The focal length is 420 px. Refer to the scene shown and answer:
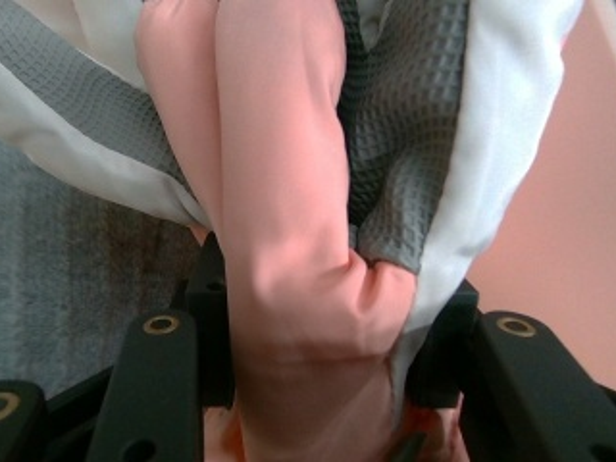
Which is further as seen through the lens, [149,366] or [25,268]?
[25,268]

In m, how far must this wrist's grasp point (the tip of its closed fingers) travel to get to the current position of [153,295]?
0.081

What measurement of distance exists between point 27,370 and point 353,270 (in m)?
0.135

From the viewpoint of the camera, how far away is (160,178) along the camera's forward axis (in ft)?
0.266

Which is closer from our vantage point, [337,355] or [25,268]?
[337,355]

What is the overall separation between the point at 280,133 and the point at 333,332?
3.3 centimetres

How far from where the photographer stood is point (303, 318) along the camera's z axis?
68mm

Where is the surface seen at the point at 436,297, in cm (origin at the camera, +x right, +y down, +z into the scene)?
(2.2, 1.1, 7.4)

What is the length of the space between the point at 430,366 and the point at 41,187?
148 millimetres

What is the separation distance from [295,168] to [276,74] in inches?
0.57

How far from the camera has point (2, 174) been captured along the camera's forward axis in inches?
5.73

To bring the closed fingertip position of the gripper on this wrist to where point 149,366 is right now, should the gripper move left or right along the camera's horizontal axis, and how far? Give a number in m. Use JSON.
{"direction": "left", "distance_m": 0.024}

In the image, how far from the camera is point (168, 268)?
6.48 inches

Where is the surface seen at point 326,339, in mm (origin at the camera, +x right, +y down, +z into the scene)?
(3, 18, 69)

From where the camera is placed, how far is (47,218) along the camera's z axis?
5.88 inches

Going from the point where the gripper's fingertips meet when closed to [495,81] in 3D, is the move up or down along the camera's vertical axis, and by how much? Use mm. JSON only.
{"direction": "up", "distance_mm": 30}

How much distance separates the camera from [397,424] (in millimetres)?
79

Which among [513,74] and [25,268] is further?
[25,268]

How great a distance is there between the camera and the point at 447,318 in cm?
7.6

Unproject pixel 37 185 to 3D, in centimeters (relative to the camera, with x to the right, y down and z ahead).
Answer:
(-10.2, -1.7, 15.0)

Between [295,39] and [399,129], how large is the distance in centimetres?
2.3

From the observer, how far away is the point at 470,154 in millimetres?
67

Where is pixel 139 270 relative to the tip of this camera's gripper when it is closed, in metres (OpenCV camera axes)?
(-0.067, 0.008, 0.047)

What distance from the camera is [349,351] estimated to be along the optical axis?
0.070m
